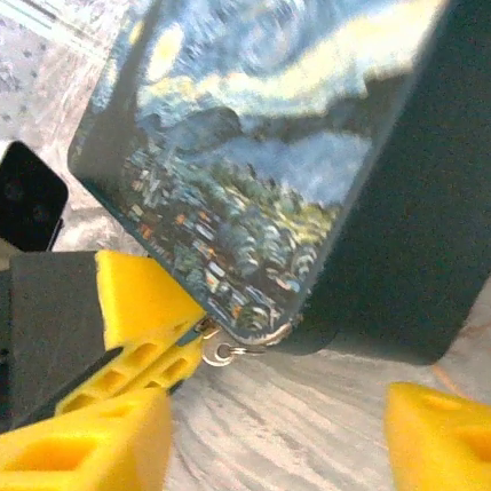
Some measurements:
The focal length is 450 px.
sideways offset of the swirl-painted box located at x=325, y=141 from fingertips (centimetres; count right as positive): 1
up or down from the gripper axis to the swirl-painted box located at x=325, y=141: up
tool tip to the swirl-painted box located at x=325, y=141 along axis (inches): 1
